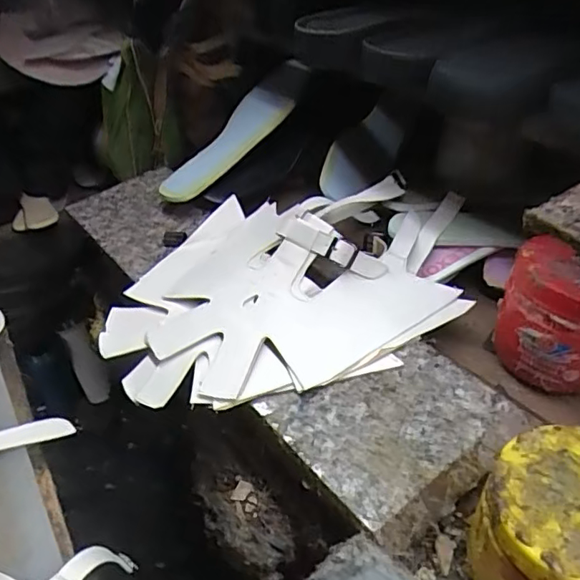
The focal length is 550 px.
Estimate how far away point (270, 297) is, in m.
0.497
